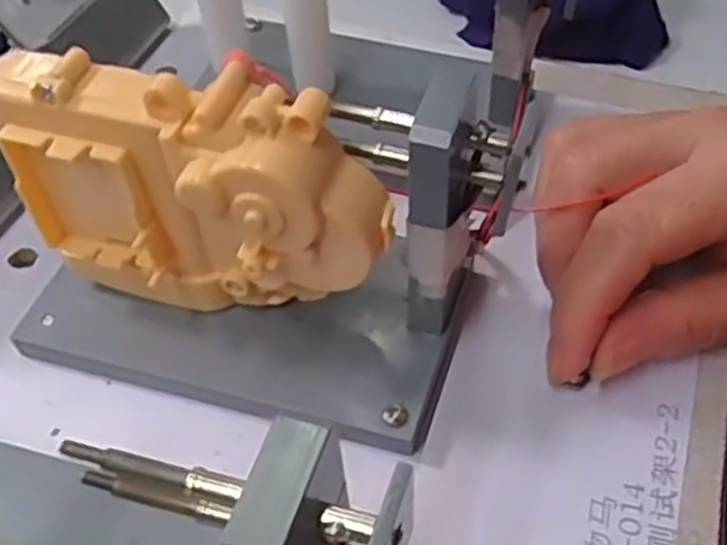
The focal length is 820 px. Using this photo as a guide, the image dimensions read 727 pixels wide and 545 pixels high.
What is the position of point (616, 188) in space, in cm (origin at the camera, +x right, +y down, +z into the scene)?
(7.0, -2.3, 22.4)

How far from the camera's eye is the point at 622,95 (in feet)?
1.056

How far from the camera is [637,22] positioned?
0.448 m

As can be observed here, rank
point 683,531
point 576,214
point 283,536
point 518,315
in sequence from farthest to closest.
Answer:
1. point 518,315
2. point 576,214
3. point 683,531
4. point 283,536

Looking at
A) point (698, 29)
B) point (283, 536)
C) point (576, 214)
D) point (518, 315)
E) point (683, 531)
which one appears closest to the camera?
point (283, 536)

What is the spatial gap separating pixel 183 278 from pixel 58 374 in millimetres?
47

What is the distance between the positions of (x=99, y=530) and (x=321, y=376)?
6.8 centimetres

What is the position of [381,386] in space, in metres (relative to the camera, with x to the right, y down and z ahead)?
(0.005, 0.032, 0.231)

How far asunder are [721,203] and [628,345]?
0.046m

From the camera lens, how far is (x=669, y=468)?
21.7cm

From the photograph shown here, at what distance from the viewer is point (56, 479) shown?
216 mm

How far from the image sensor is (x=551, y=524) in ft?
0.688

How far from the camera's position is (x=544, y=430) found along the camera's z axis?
0.229 metres

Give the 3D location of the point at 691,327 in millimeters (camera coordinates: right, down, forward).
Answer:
(93, 15, 225)

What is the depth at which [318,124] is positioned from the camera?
0.626ft

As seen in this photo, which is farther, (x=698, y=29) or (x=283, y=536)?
(x=698, y=29)

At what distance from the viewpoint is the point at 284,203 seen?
0.631 feet

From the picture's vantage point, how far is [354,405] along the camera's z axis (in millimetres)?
226

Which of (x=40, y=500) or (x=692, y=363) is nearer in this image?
(x=40, y=500)

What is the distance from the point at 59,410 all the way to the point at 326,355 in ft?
0.249

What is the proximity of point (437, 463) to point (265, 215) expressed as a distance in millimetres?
83

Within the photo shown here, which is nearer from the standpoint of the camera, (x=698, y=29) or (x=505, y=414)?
(x=505, y=414)

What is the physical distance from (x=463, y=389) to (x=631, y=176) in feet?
0.255
